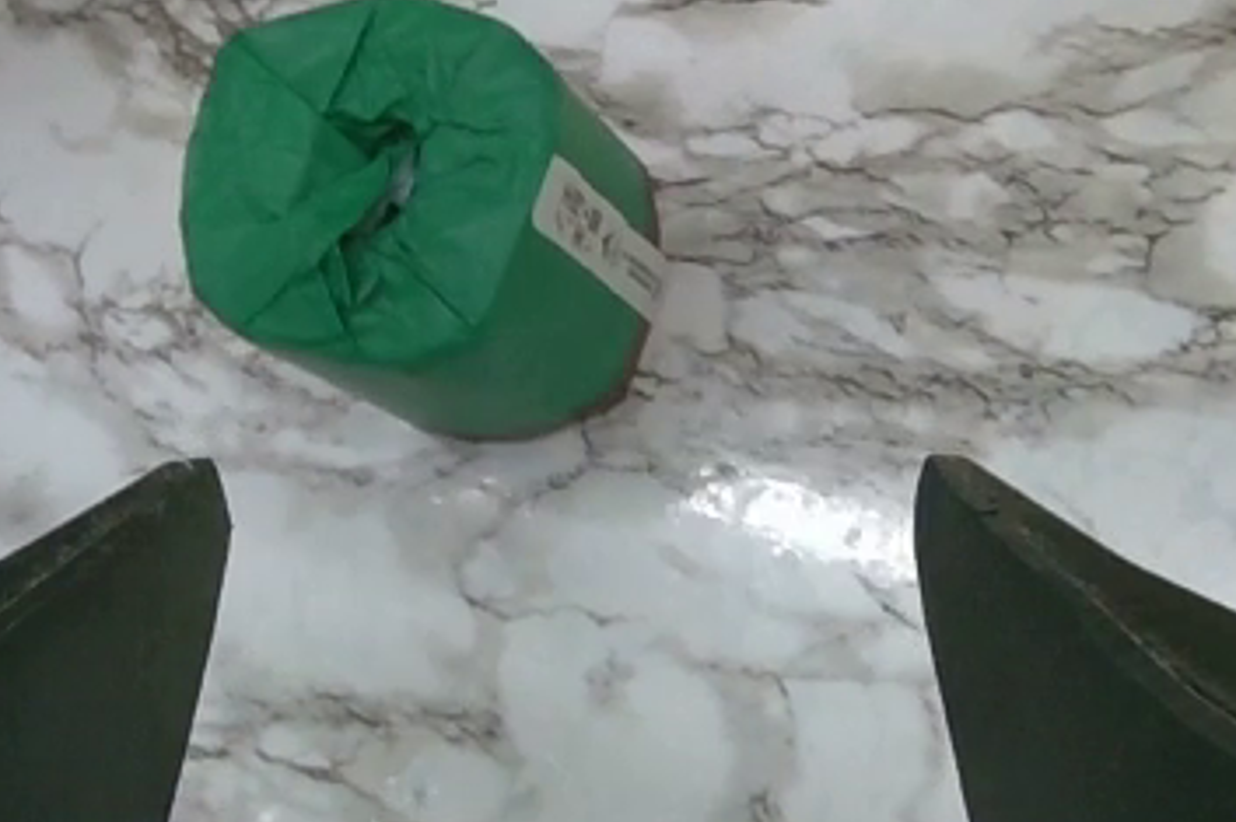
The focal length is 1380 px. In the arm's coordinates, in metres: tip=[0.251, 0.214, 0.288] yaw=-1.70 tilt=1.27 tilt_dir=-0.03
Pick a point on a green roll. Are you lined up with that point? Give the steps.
Green roll: pixel (418, 222)
Going straight down, the gripper lands at: (897, 722)
Error right in the picture ≈ -0.098 m
Error up in the picture ≈ 0.119 m
Picture right, in the arm's axes = (cos(yaw), sin(yaw)) = (cos(-1.70), sin(-1.70)) = (-0.129, -0.992)
Picture up, in the arm's axes = (-sin(yaw), cos(yaw)) = (0.992, -0.129)
Move = error right × picture right + error up × picture up = -0.098 × (-0.129, -0.992) + 0.119 × (0.992, -0.129) = (0.131, 0.082) m
New position = tip + move = (0.251, 0.214) + (0.131, 0.082) = (0.382, 0.296) m
Length of the move = √(0.131² + 0.082²) = 0.155 m
Lined up (within 0.02 m)? 0.155 ≥ 0.02, so no
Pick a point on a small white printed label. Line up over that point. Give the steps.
Small white printed label: pixel (575, 218)
Going straight down, the gripper lands at: (897, 722)
Error right in the picture ≈ -0.063 m
Error up in the picture ≈ 0.125 m
Picture right, in the arm's axes = (cos(yaw), sin(yaw)) = (cos(-1.70), sin(-1.70)) = (-0.129, -0.992)
Picture up, in the arm's axes = (-sin(yaw), cos(yaw)) = (0.992, -0.129)
Move = error right × picture right + error up × picture up = -0.063 × (-0.129, -0.992) + 0.125 × (0.992, -0.129) = (0.132, 0.046) m
New position = tip + move = (0.251, 0.214) + (0.132, 0.046) = (0.383, 0.260) m
Length of the move = √(0.132² + 0.046²) = 0.140 m
Lined up to begin with (within 0.02 m)? 0.140 ≥ 0.02, so no
